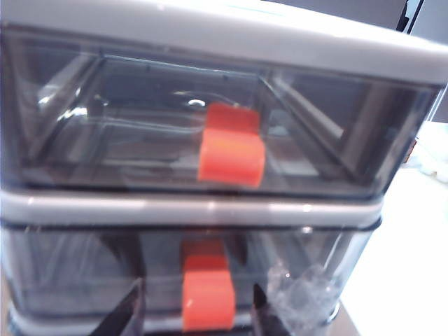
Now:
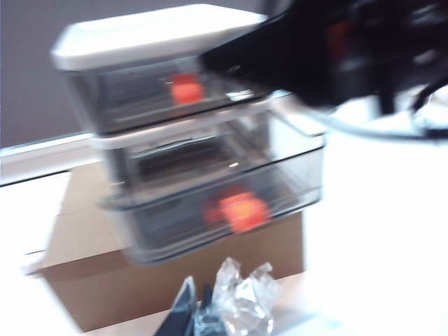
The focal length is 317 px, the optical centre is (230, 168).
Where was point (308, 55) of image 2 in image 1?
moved
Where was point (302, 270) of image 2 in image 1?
out of view
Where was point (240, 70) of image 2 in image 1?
moved
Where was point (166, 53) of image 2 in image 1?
[288, 57]
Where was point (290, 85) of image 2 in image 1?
moved
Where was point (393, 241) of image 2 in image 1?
out of view
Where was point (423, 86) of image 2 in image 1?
moved
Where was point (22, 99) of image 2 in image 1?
out of view
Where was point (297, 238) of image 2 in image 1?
out of view
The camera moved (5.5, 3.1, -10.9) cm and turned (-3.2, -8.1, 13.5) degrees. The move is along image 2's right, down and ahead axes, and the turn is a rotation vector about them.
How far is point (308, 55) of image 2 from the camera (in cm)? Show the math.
Match in image 1: it moved, so can't triangulate
Estimated depth ≈ 16.0 cm
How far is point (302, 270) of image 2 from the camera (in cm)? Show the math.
Match in image 1: out of view, so can't triangulate
Estimated depth ≈ 33.1 cm
